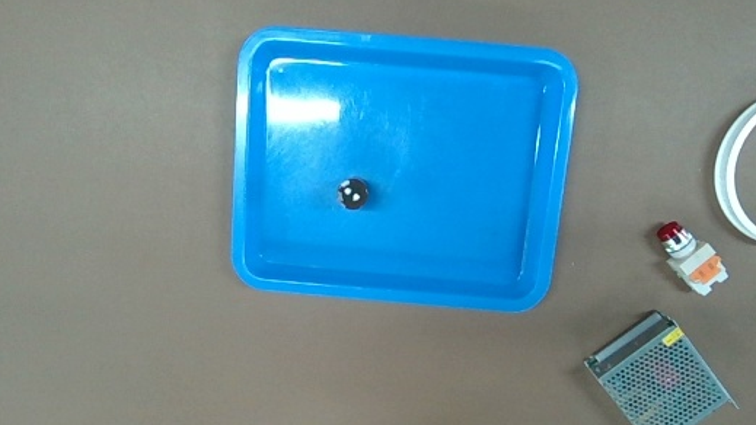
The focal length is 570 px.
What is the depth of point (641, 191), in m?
0.60
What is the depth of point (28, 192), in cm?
61.1
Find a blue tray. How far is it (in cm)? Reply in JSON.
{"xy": [453, 130], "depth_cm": 58.8}
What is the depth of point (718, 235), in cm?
60.4
